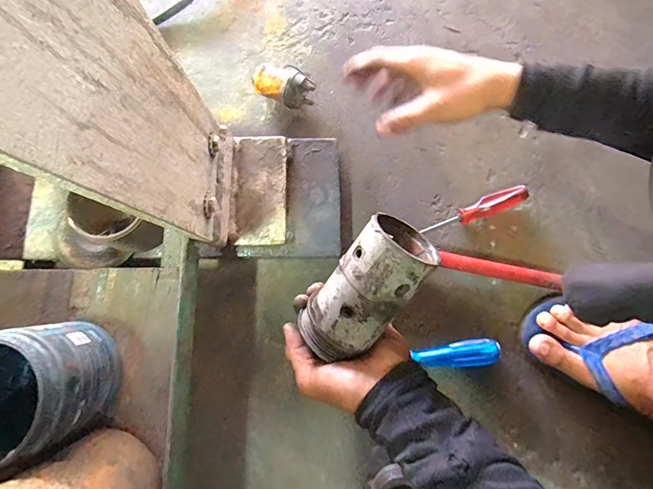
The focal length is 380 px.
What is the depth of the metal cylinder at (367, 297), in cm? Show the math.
Endpoints: (414, 227), (315, 354)
Physical size ≈ 14.1 cm
Size in the image = √((414 - 315)² + (354 - 227)²) = 161 px
Distance from the camera = focal length · physical size / size in the image = 380 · 14.1 / 161 = 33.3 cm
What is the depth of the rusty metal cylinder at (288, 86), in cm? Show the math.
Endpoints: (254, 73), (313, 102)
Physical size ≈ 9.1 cm
Size in the image = √((313 - 254)² + (102 - 73)²) = 66 px
Distance from the camera = focal length · physical size / size in the image = 380 · 9.1 / 66 = 52.4 cm
